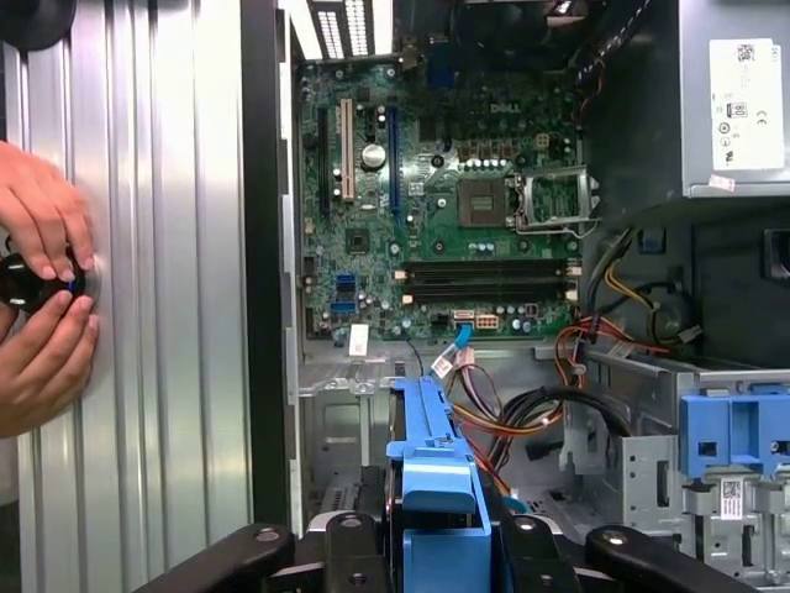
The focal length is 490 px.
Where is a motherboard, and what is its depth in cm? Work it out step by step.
Pixel: (446, 194)
Opposite edges: (443, 77), (446, 336)
Apparent size = √((446 − 443)² + (336 − 77)²) = 259 px
Real size ≈ 22.6 cm
Depth = focal length × real size ÷ apparent size = 490 × 22.6 ÷ 259 = 42.8 cm
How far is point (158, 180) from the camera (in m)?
0.44
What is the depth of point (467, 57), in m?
0.37
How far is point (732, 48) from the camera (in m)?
0.29
